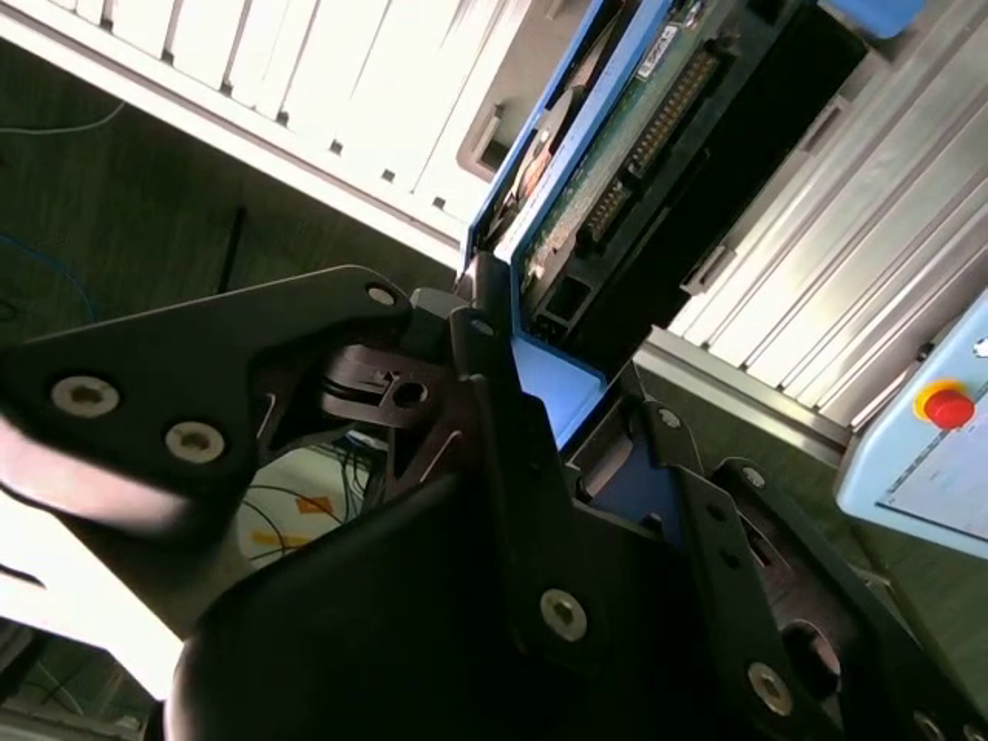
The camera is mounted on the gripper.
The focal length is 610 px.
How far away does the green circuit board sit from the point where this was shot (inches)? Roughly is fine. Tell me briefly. Somewhere near 5 inches.
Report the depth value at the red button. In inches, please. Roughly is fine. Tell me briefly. Maybe 17 inches.
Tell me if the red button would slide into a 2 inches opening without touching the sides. Yep.
